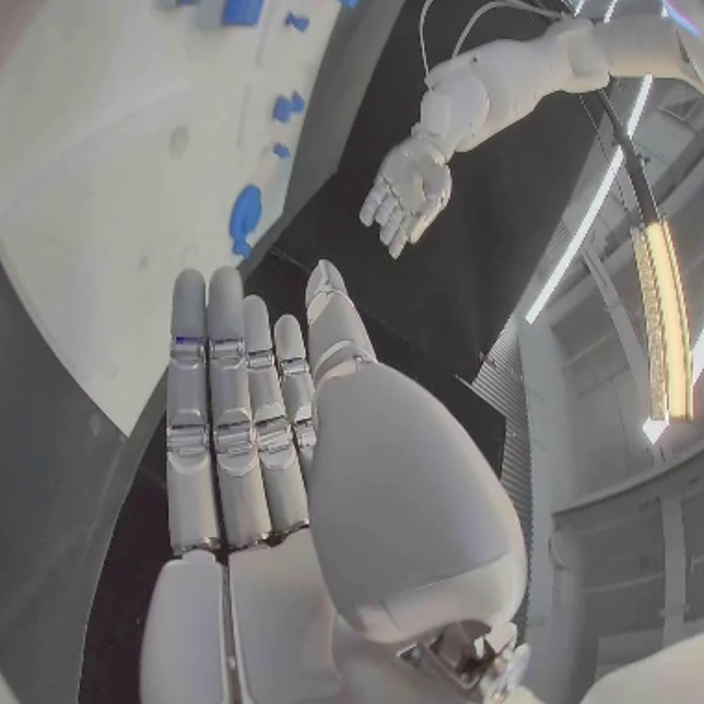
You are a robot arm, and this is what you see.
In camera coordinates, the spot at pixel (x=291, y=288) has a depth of 38.8 inches.
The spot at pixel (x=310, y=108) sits 13.0 inches from the camera.
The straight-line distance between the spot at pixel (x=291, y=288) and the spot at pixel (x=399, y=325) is 19.7 inches.
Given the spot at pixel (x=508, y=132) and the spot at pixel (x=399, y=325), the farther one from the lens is the spot at pixel (x=399, y=325).
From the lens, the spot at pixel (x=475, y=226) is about 34.4 inches away.
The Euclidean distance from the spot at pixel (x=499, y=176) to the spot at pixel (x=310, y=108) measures 30.1 inches.
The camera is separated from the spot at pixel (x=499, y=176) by 29.6 inches.
